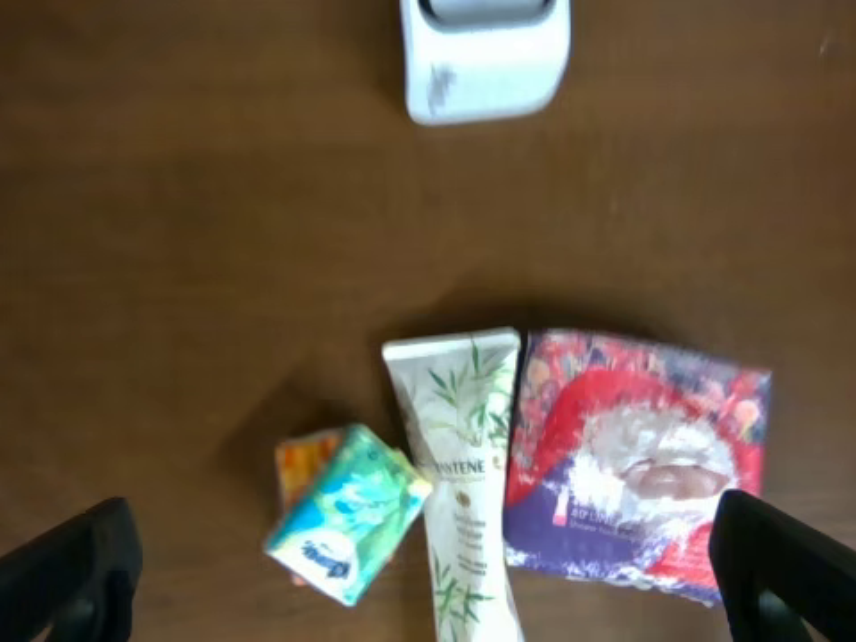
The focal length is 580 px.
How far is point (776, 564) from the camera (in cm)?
7.6
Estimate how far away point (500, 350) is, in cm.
31.5
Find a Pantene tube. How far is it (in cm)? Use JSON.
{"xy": [453, 371], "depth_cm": 32.1}
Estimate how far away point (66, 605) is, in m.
0.079
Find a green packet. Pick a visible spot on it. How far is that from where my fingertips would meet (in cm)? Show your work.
Where the fingertips would meet: at (422, 526), depth ≈ 9.5 cm
Green packet: at (334, 541), depth ≈ 28.9 cm
Forward = object depth − fingertip depth = 28.9 − 9.5 = 19.4 cm
Right of the fingertips ≈ -4.6 cm
Down from the fingertips ≈ 7.6 cm
Straight-line distance = √(forward² + right² + down²) = √(19.4² + (-4.6)² + 7.6²) = 21.3 cm
